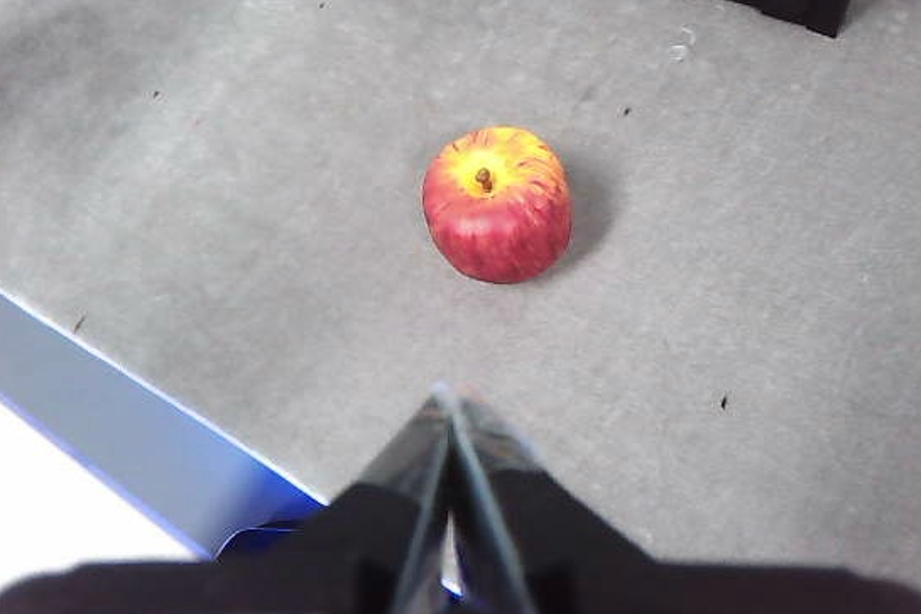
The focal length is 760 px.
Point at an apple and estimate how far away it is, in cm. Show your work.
Pixel: (499, 205)
Endpoints: (478, 129), (517, 283)
Apparent size = sqrt((517 - 478)**2 + (283 - 129)**2) = 159 px
True size ~ 7.5 cm
Distance from the camera = focal length * true size / apparent size = 760 * 7.5 / 159 = 35.8 cm
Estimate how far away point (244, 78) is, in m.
0.487
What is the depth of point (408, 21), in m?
0.477
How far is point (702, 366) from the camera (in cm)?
35.3
